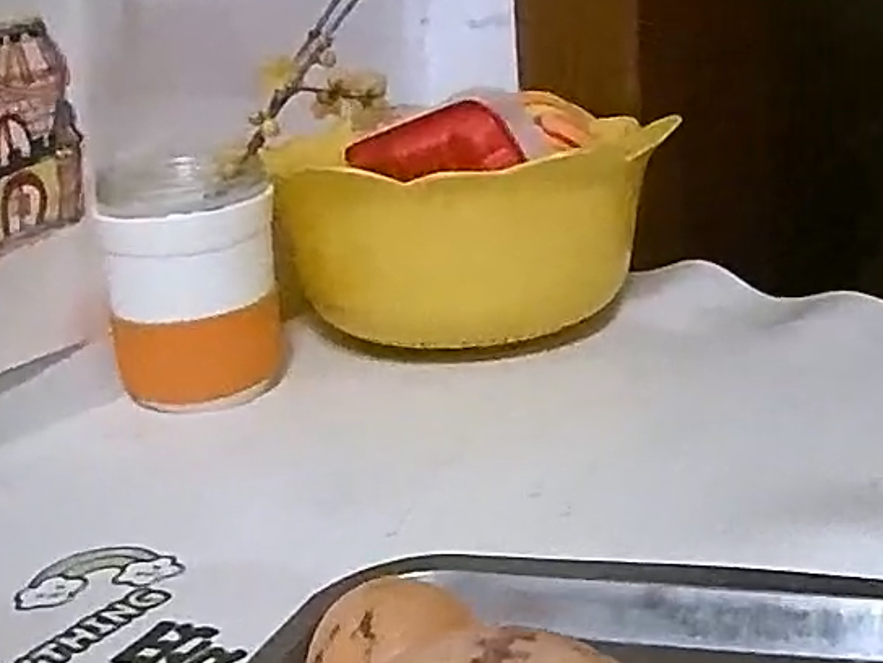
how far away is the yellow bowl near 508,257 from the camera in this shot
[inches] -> 21.1 in, roughly.
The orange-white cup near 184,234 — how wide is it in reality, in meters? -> Around 0.077 m across.
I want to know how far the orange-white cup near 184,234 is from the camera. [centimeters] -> Its depth is about 49.5 cm.
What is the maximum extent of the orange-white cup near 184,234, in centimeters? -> Best guess, 11.6 cm.
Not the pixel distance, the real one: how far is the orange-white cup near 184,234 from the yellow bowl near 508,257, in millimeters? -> approx 144 mm
